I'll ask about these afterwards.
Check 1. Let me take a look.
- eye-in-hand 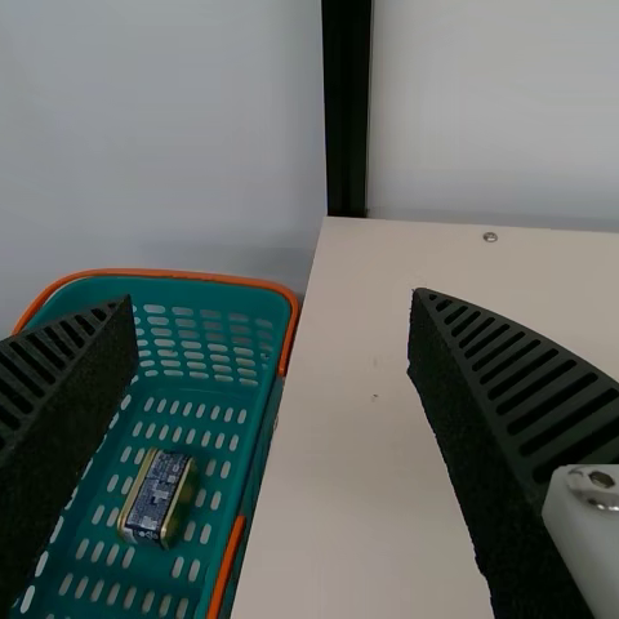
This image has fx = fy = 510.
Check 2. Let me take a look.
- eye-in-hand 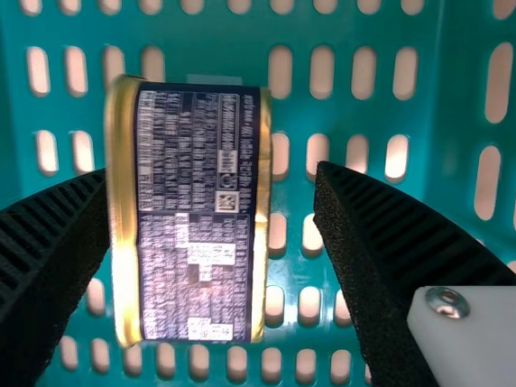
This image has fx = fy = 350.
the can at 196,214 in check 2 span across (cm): 5
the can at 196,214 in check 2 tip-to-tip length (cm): 9
